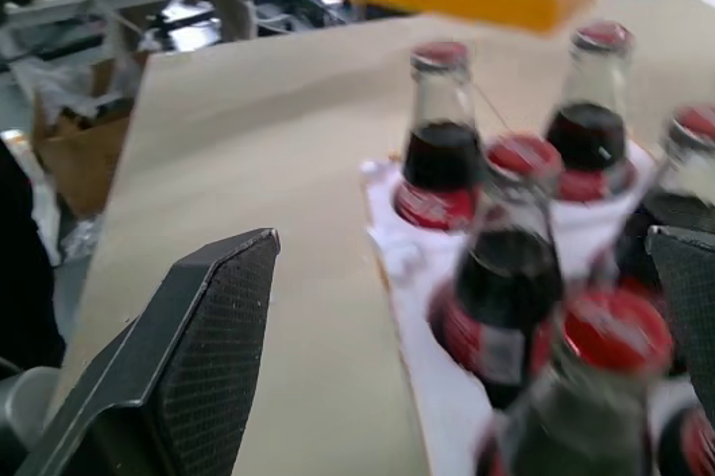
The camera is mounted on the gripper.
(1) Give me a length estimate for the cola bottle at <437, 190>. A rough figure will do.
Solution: 10 centimetres.
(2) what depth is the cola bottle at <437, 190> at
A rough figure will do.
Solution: 28 centimetres.
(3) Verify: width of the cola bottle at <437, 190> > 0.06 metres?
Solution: Nope.
